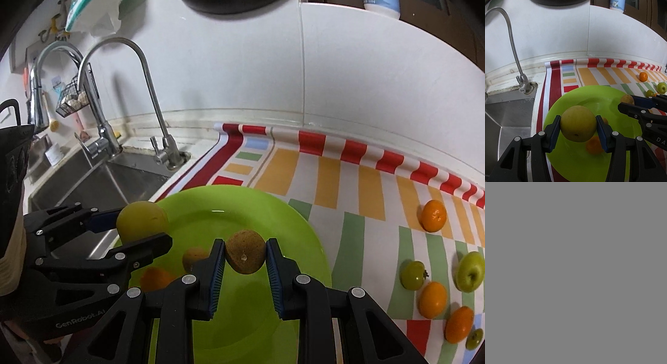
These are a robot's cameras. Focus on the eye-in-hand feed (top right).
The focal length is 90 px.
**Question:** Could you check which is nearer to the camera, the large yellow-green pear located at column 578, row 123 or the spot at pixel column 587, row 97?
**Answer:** large yellow-green pear located at column 578, row 123

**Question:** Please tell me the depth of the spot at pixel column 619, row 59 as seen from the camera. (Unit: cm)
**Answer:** 31.4

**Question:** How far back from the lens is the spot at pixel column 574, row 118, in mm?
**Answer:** 95

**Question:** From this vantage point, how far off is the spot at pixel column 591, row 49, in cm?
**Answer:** 29.6

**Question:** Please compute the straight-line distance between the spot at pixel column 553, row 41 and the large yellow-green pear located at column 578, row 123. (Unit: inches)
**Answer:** 10.7

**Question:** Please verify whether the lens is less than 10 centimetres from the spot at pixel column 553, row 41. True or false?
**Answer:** False

